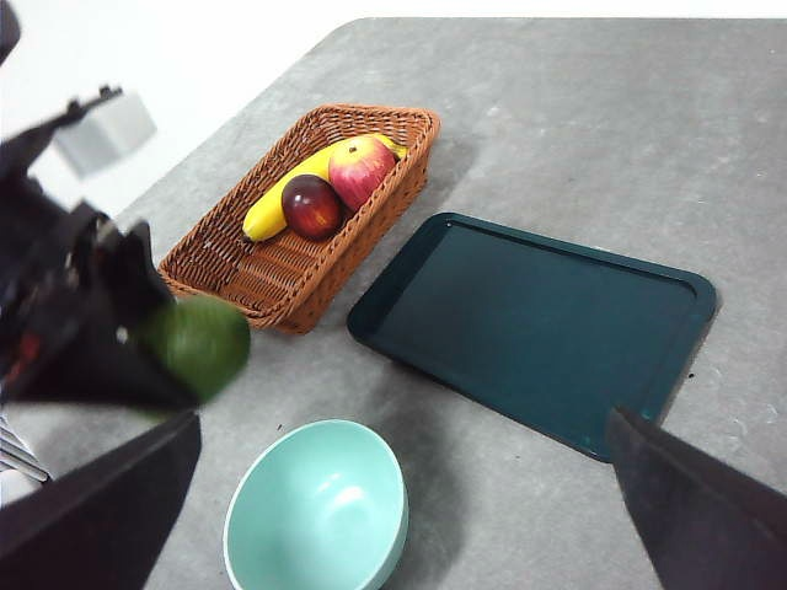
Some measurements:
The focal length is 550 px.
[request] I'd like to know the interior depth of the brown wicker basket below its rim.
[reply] 0.053 meters
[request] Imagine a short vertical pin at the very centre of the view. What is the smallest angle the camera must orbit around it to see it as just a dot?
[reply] 45°
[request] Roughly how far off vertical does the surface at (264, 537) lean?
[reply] 28°
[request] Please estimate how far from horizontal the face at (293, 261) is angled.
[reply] 5°
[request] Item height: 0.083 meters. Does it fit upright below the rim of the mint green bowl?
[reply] No
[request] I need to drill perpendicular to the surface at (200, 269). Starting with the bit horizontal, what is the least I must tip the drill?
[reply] 24°
